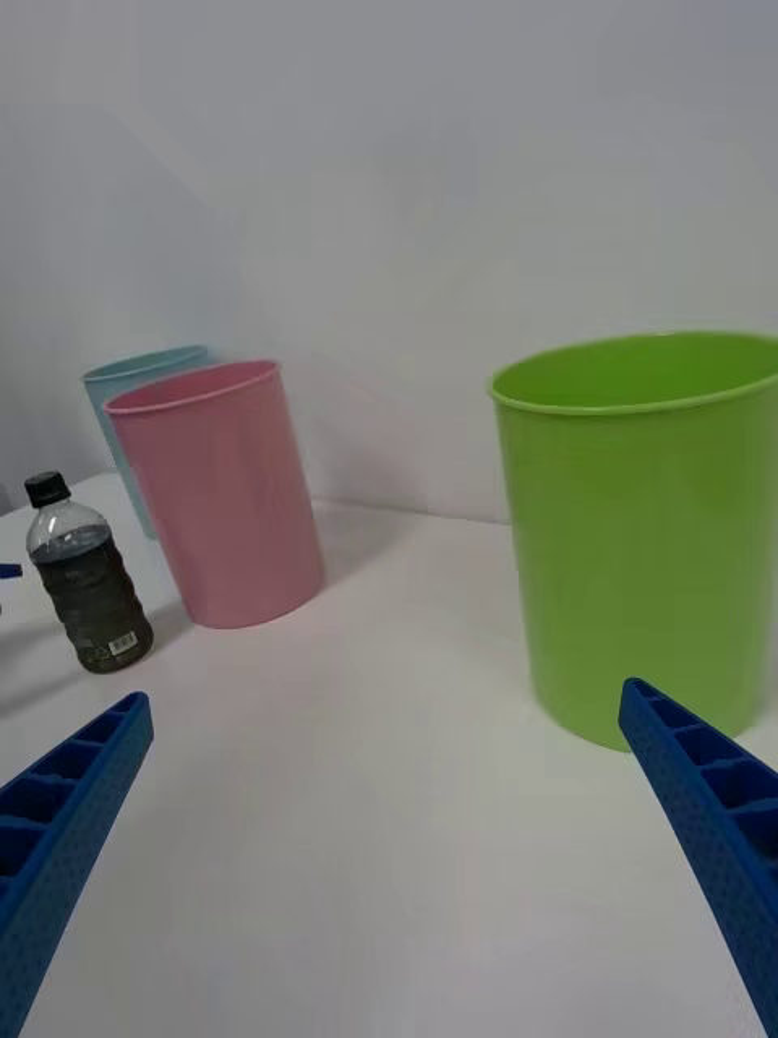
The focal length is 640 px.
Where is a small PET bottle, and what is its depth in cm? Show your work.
Position in the image: (91, 576)
Edge pixels: (44, 589), (118, 553)
Apparent span = sqrt((118 - 44)^2 + (589 - 553)^2) = 82 px
Physical span: about 6.4 cm
Depth = focal length * physical span / apparent span = 640 * 6.4 / 82 = 50.0 cm
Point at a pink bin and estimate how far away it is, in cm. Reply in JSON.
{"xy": [221, 487], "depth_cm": 51.9}
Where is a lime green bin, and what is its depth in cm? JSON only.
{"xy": [649, 536], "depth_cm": 30.1}
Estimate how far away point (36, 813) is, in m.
0.121
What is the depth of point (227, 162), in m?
0.637
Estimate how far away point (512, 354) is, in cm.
56.0
